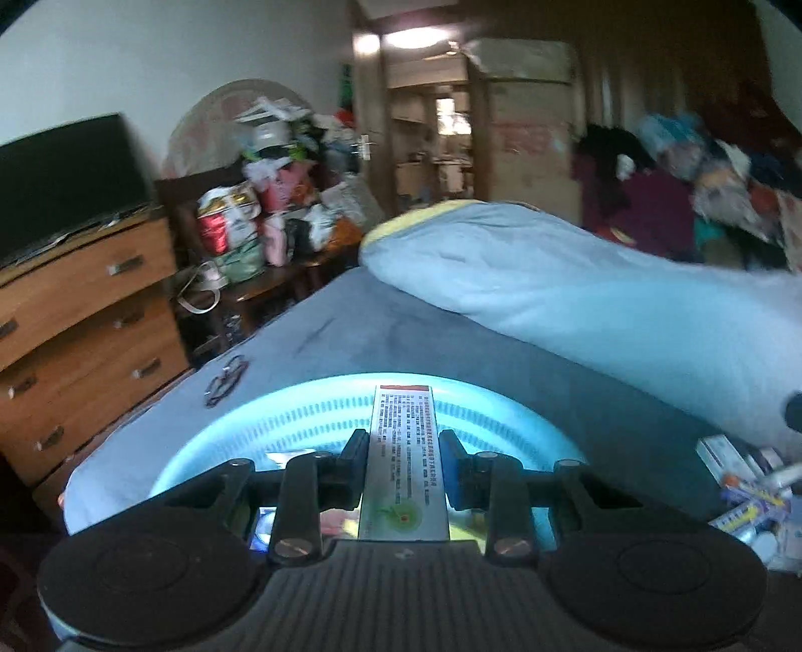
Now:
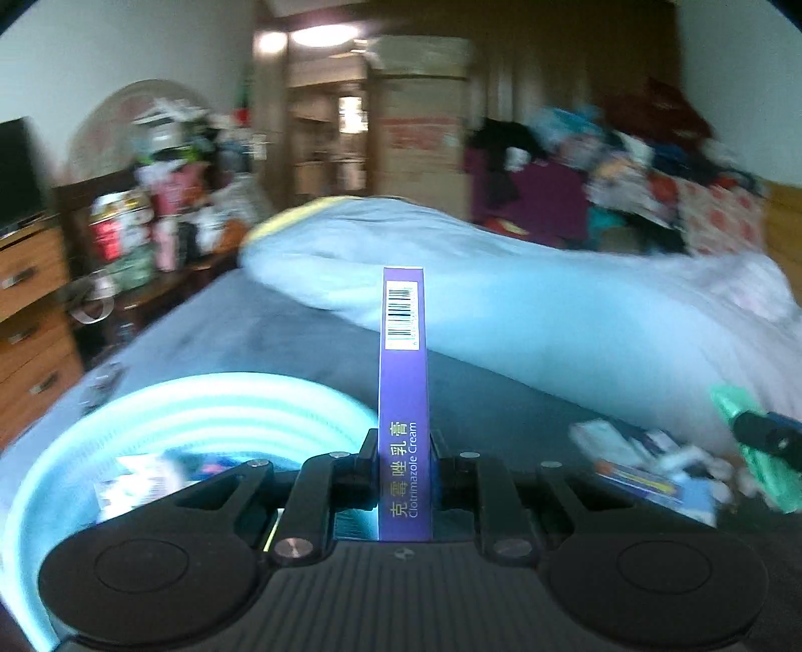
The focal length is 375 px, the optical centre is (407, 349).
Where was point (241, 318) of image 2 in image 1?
[369, 317]
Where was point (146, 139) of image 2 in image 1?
[250, 137]
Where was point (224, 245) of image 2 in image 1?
[333, 243]
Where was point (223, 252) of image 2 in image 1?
[333, 249]
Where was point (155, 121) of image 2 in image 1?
[258, 119]
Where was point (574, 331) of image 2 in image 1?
[698, 347]
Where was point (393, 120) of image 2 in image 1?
[500, 123]
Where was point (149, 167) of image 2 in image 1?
[255, 164]
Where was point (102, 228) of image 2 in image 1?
[209, 222]
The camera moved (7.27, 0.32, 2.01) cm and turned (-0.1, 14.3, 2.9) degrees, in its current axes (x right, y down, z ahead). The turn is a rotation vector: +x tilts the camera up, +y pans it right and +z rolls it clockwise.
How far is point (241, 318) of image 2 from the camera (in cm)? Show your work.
Same point in image 1: (369, 317)
Lens distortion: too large to triangulate
Depth by eye ~ 75.9 cm
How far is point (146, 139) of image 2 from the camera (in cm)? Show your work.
Same point in image 1: (250, 137)
Lens distortion: too large to triangulate
Depth by eye ~ 131.6 cm
